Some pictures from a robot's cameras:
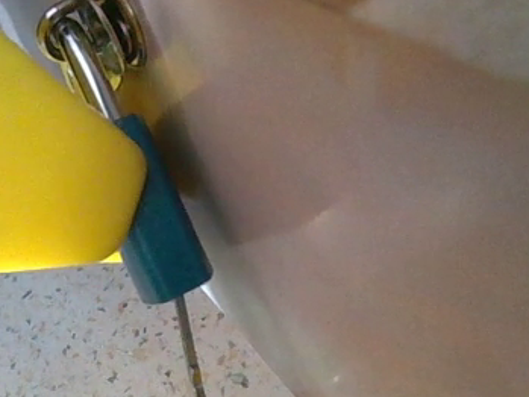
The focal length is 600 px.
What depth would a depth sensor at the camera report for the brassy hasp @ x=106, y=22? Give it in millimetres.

89 mm.

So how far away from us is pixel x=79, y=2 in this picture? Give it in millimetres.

It's about 90 mm away.

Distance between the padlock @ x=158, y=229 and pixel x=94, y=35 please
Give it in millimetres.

My estimate is 33 mm.

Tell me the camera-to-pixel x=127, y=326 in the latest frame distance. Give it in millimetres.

The depth is 194 mm.

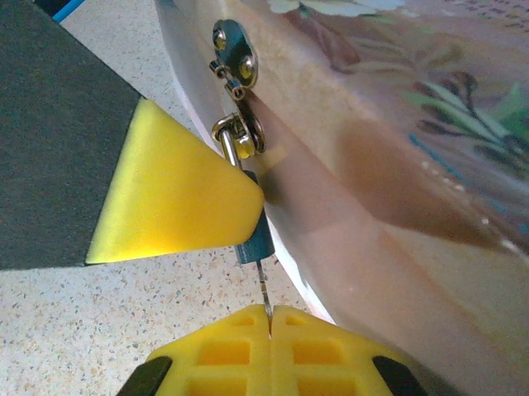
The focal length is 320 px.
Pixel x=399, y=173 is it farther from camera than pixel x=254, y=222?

no

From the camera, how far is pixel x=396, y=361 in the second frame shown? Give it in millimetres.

62 mm or so.

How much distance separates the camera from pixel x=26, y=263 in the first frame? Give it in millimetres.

About 63 mm from the camera.

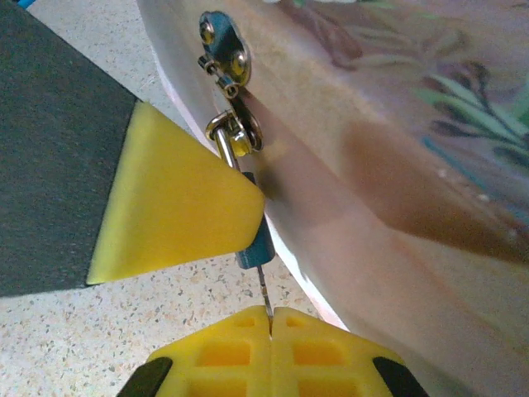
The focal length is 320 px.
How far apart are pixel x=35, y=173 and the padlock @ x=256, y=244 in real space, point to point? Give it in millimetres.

51 mm or so.

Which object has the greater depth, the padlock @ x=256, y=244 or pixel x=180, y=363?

The padlock @ x=256, y=244 is deeper.

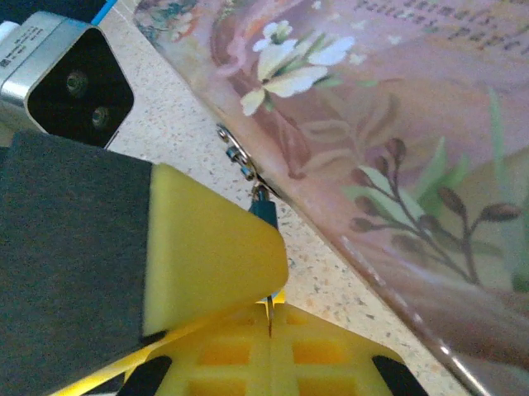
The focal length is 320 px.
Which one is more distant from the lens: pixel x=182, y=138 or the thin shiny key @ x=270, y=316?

Pixel x=182, y=138, I'd say.

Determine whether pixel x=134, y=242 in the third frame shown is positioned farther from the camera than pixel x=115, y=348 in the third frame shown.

no

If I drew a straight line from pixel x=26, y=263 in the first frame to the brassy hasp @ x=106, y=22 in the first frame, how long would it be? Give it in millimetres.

They're about 43 mm apart.

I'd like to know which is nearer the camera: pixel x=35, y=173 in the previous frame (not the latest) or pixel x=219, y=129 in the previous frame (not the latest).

Pixel x=35, y=173 in the previous frame (not the latest) is closest.

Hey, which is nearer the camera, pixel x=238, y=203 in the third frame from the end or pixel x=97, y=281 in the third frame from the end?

Pixel x=238, y=203 in the third frame from the end is closest.

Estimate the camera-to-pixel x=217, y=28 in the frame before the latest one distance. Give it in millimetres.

Around 78 mm.

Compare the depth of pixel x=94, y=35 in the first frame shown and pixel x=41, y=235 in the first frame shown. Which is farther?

Pixel x=94, y=35 in the first frame shown is the farther one.

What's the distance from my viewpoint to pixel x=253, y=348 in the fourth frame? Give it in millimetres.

Pixel x=253, y=348 in the fourth frame sits about 68 mm away.

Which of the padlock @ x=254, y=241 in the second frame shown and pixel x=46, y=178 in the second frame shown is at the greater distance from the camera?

the padlock @ x=254, y=241 in the second frame shown

